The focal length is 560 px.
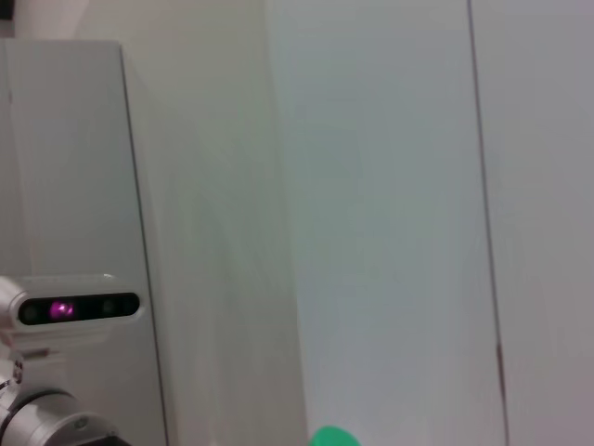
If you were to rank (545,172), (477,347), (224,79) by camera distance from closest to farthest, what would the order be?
(545,172)
(477,347)
(224,79)

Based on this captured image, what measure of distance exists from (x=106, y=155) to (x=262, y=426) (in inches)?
50.30

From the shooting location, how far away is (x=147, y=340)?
7.491 ft

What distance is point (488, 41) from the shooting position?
496 millimetres

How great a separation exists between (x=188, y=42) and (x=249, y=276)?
709 mm

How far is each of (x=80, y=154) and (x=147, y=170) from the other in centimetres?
26.3

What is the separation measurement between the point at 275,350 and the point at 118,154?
49.19 inches

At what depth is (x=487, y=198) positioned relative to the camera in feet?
1.706

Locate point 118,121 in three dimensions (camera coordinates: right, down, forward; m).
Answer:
(-0.721, -0.403, 2.205)

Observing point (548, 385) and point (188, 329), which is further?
point (188, 329)

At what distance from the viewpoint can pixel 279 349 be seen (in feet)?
4.211

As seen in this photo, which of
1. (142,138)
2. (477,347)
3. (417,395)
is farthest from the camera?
(142,138)

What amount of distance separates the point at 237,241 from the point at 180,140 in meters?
0.486

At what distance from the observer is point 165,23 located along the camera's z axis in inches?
69.33

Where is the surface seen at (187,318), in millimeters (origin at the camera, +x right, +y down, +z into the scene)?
(-391, 314, 1893)

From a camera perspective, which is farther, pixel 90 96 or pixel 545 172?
pixel 90 96

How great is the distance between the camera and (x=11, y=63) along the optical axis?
6.666ft

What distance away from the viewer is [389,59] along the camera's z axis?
61.0 cm

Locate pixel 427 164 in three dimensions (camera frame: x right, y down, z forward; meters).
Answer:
(0.128, -0.062, 0.581)

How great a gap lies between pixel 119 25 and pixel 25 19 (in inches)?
124.97

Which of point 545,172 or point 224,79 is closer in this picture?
point 545,172

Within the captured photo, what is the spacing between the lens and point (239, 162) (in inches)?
55.12

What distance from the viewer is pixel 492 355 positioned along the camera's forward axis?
537 millimetres
